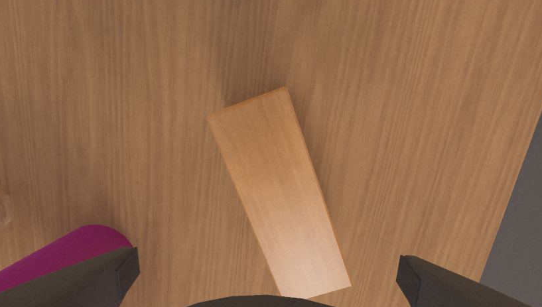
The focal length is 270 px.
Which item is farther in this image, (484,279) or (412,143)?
(484,279)

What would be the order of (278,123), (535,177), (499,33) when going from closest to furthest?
(278,123), (499,33), (535,177)

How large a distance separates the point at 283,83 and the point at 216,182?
0.079 metres

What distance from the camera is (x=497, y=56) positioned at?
16.2 cm

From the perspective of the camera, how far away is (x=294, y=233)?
0.136m

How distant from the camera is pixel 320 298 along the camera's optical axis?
206 mm

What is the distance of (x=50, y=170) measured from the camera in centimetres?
18.3

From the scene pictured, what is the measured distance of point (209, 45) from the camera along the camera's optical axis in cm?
16.2

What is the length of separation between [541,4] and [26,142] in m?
0.326

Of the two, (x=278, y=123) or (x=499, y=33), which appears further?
(x=499, y=33)

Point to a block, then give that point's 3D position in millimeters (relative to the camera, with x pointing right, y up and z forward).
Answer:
[280, 194], at (5, -20, 131)

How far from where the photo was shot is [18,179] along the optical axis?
0.608 feet

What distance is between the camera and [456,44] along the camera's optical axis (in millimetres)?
161

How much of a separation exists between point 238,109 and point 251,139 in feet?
0.048

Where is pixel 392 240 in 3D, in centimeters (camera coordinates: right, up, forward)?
(8.6, -6.1, 19.3)

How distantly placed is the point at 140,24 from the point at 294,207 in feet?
0.455

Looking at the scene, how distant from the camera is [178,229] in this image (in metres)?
0.193

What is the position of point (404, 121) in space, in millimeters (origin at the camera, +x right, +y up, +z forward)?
(84, 21, 172)
